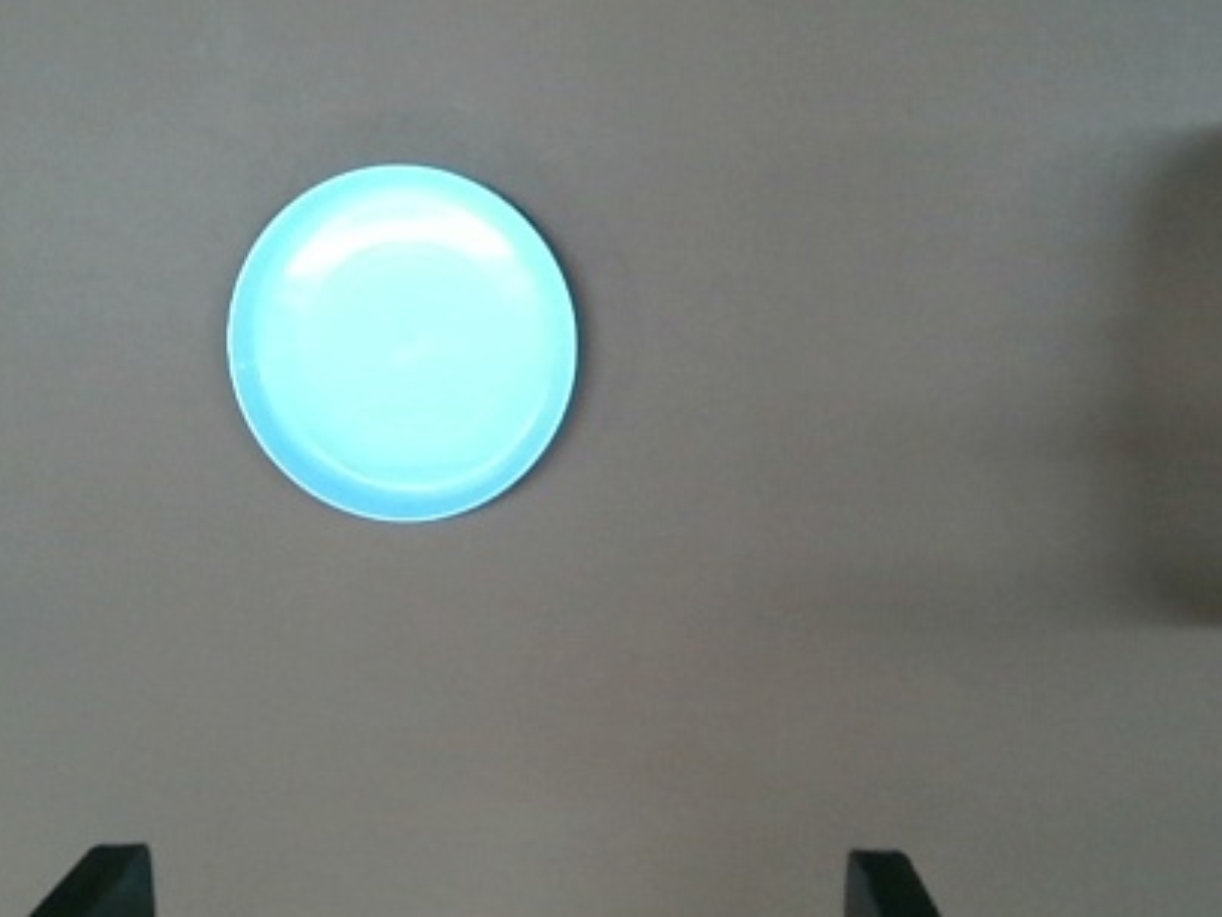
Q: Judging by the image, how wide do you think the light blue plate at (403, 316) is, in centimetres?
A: Somewhere near 18.4 centimetres.
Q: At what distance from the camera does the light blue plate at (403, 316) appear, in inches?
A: I'd say 24.4 inches.
